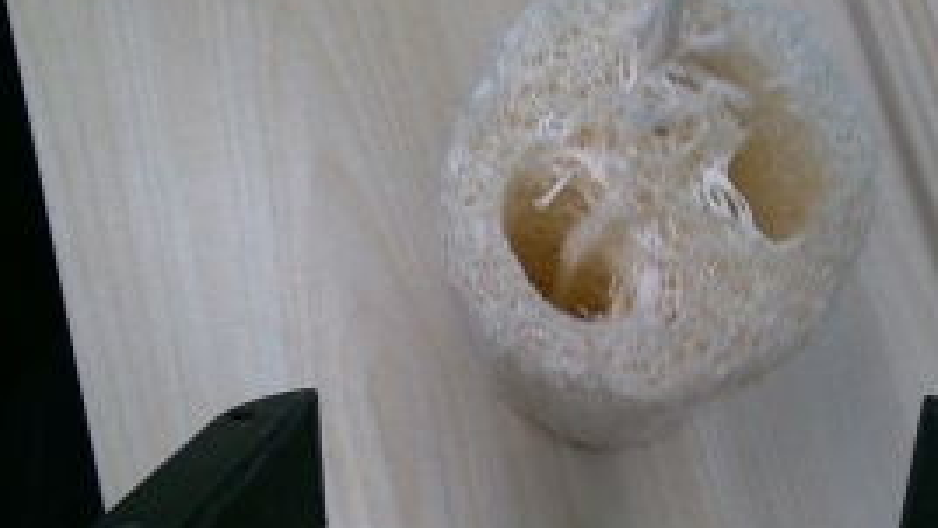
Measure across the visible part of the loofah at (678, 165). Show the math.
Actual span ≈ 5.8 cm
Edge pixels: (464, 300), (832, 70)
Span in pixels = √((832 − 464)² + (300 − 70)²) = 434 px
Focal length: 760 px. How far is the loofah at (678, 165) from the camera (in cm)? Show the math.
Depth = focal length × actual span ÷ span in pixels = 760 × 5.8 ÷ 434 = 10.2 cm
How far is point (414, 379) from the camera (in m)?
0.181
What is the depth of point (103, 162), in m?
0.189
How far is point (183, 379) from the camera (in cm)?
18.2
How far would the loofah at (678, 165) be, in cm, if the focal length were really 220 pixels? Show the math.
Depth = focal length × actual span ÷ span in pixels = 220 × 5.8 ÷ 434 = 2.9 cm
